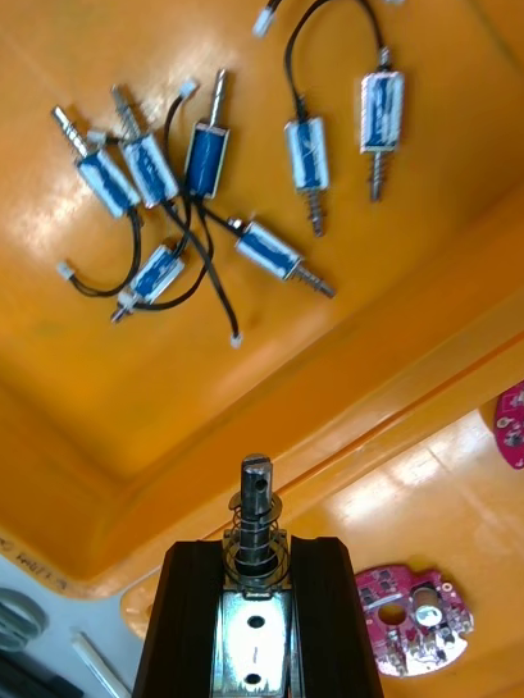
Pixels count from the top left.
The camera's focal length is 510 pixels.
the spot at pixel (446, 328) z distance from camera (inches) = 8
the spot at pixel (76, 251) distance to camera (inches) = 10
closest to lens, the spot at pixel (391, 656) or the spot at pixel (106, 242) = spot at pixel (106, 242)
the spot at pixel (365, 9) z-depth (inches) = 8
